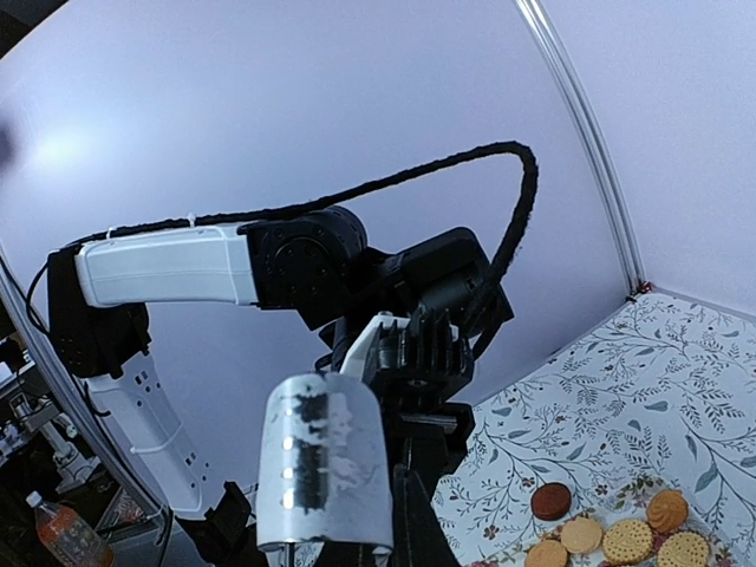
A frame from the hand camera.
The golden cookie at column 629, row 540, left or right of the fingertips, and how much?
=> right 0.22 m
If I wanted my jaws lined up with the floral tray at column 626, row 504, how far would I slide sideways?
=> right 0.24 m
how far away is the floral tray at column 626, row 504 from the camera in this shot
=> 0.30 m
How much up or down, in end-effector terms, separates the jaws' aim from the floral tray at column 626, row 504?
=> down 0.24 m
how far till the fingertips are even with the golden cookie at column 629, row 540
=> 0.07 m
